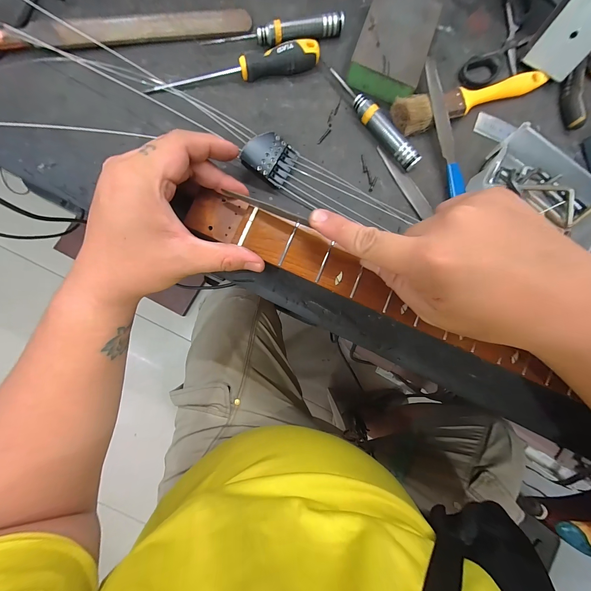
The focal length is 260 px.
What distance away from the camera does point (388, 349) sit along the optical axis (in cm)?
25.9

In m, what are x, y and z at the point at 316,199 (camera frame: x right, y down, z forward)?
(0.021, -0.095, 0.260)

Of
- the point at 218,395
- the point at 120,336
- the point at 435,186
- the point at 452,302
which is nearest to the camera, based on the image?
the point at 452,302

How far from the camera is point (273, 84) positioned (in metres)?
0.265

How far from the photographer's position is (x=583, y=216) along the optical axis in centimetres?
26.9

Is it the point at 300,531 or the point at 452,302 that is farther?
the point at 300,531

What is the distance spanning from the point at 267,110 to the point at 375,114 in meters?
0.108

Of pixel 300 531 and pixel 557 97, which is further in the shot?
pixel 557 97

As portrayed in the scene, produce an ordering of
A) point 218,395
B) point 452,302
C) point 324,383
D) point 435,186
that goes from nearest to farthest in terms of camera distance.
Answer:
point 452,302 < point 435,186 < point 218,395 < point 324,383

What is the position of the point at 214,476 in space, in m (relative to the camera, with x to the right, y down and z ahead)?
(-0.092, 0.204, 0.293)

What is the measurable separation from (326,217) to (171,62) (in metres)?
0.234

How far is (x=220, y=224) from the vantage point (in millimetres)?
228

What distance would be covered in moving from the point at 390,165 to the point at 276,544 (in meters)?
0.346

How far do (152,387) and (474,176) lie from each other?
1.078 meters

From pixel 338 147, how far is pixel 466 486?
0.547 metres

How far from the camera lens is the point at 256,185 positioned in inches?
10.15

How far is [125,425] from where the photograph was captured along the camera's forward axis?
89.0cm

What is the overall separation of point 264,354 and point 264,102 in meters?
0.360

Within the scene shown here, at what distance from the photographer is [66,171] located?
24.0 centimetres

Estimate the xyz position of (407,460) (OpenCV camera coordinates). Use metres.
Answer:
(0.196, 0.289, 0.455)

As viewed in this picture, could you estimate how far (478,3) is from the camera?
296mm

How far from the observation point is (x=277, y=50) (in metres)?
0.247

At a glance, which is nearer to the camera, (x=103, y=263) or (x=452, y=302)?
(x=452, y=302)
